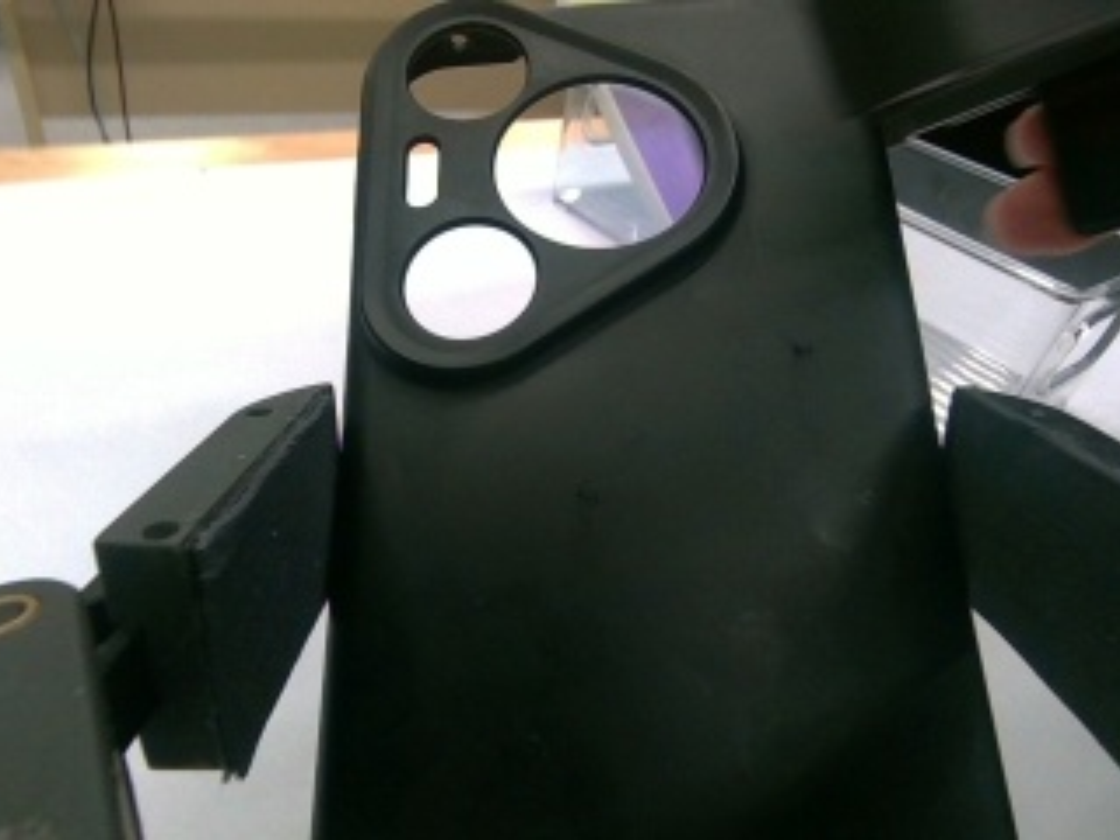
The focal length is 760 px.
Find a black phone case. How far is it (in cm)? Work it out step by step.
Position in the image: (656, 652)
Edges: (348, 421), (929, 421)
Apparent size = 929 - 348 = 581 px
True size: about 7.3 cm
Depth = focal length * true size / apparent size = 760 * 7.3 / 581 = 9.5 cm
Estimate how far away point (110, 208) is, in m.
0.33
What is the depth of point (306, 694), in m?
0.17
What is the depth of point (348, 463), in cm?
9.7
